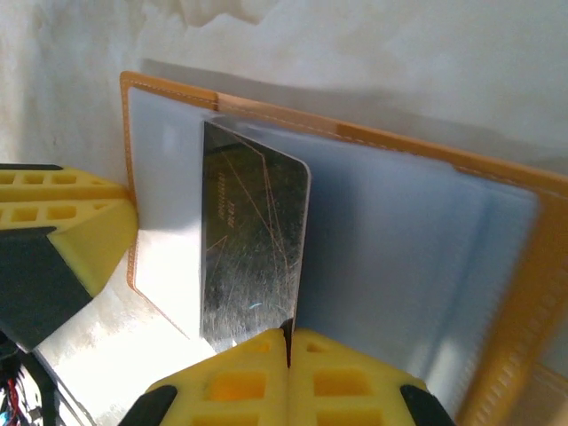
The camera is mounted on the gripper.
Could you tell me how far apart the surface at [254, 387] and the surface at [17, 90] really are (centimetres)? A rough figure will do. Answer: The distance is about 27 centimetres.
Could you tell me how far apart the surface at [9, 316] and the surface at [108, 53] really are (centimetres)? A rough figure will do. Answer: The distance is about 12 centimetres.
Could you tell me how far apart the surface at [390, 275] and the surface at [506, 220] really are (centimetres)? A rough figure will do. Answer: The distance is about 3 centimetres.
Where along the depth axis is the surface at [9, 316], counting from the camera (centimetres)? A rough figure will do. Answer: I'd say 13 centimetres.
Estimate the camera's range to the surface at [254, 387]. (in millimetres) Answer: 71 millimetres from the camera.
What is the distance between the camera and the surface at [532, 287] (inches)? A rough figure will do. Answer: 3 inches or so.
